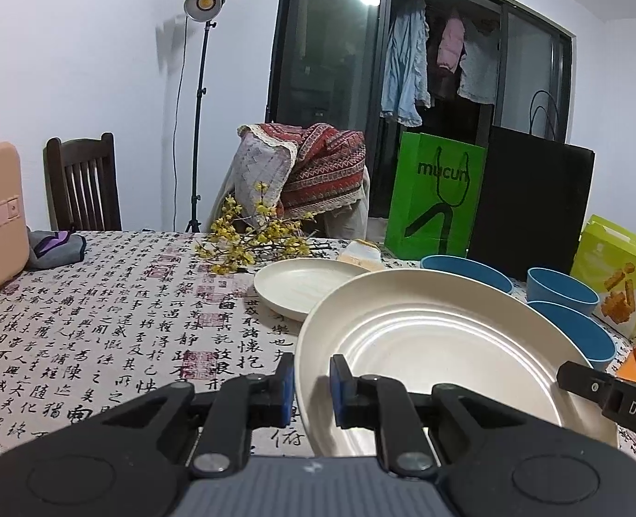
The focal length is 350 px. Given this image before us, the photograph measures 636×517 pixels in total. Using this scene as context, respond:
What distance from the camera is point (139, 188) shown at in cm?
154.7

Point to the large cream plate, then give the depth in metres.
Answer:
[434, 337], 0.207 metres

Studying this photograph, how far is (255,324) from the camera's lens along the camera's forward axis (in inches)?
17.32

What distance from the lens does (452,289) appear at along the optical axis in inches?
9.15

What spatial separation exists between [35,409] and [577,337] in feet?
2.201

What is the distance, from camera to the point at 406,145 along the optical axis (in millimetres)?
725

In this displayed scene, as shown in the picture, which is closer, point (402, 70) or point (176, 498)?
point (176, 498)

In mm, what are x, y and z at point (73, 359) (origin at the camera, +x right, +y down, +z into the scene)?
(-276, 109, 307)

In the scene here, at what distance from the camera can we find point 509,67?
2102 millimetres

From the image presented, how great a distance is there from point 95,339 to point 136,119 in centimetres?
140.2

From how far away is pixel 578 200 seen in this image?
60.1cm

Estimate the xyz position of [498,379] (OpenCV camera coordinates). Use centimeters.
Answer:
(11.3, 7.4, 18.7)

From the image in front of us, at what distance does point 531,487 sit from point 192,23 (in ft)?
6.923

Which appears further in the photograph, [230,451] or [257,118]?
[257,118]

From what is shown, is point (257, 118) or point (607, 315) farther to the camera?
point (257, 118)

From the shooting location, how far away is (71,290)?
451mm

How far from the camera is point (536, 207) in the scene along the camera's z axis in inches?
26.03

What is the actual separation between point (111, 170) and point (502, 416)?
135.1cm
